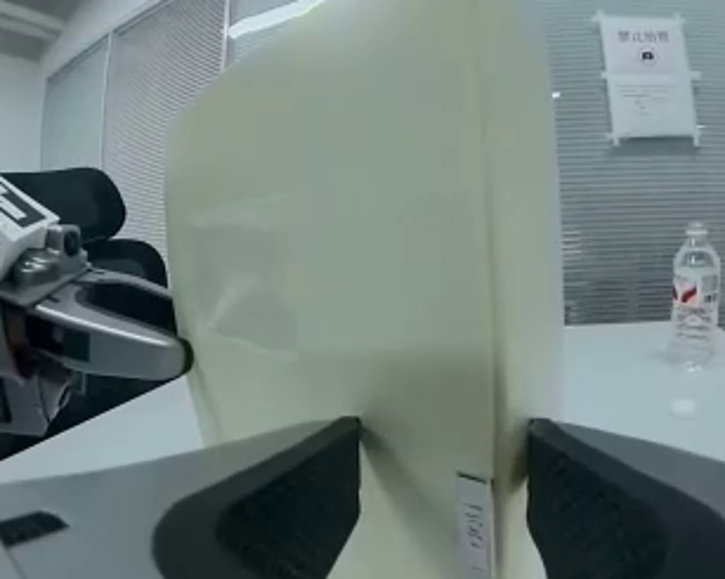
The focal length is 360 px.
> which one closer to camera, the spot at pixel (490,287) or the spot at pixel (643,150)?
The spot at pixel (490,287)
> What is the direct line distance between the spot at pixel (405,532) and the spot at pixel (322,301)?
7.9 cm
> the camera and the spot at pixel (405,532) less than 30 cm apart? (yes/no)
Yes
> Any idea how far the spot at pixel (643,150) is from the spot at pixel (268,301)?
132.3 cm
